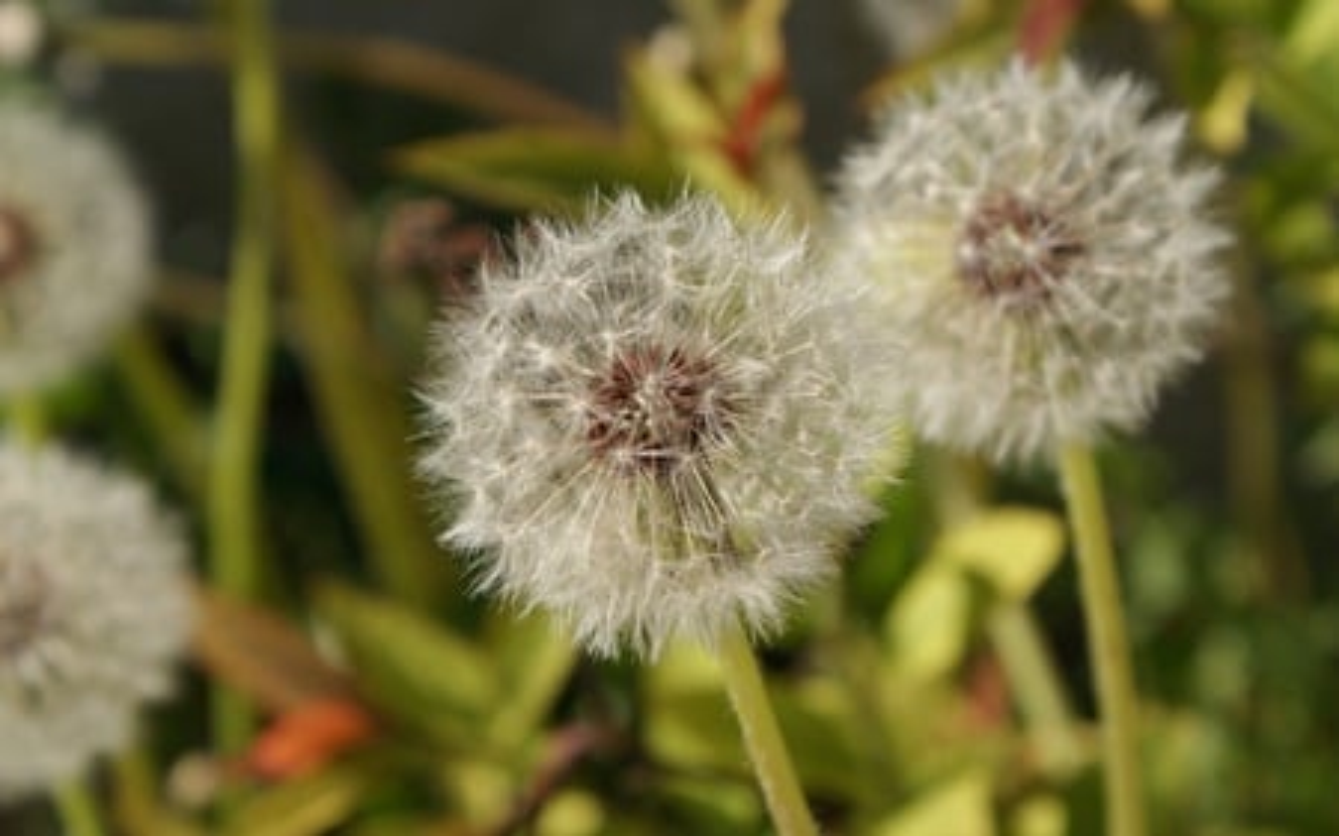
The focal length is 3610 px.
**how wide would u say the out-of-focus seed head at (1034, 254) is
[A] 0.021 m
[B] 0.012 m
[C] 0.068 m
[D] 0.038 m**
D

**Who's closer to the camera, the dandelion seed at (656, 423) or the green leaf at (537, 168)?
[A] the dandelion seed
[B] the green leaf**
A

**In this image, is the dandelion seed at (656, 423) narrower than 0.092 m?
[A] Yes
[B] No**
A

